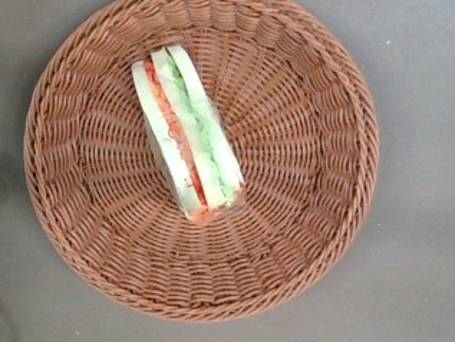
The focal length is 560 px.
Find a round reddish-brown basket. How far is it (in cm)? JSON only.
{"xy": [72, 194], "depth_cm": 50.7}
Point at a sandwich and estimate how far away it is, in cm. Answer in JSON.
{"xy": [188, 131], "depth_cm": 41.8}
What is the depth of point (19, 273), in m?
0.561
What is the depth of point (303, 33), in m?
0.426
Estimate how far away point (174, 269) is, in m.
0.528
